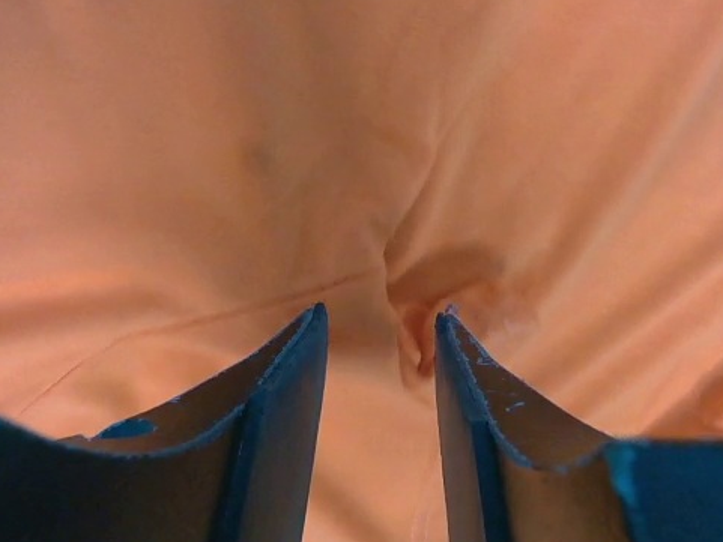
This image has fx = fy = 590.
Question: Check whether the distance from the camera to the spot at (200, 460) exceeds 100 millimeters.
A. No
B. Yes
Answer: A. No

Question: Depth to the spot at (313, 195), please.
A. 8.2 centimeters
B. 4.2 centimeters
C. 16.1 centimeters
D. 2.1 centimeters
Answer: C. 16.1 centimeters

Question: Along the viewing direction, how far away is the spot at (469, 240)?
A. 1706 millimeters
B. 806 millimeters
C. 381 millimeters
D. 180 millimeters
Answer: D. 180 millimeters

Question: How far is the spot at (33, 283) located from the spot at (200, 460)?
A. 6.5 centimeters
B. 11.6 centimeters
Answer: B. 11.6 centimeters

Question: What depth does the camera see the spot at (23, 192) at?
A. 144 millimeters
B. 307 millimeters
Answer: A. 144 millimeters

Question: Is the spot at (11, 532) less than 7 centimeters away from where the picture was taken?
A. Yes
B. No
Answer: A. Yes

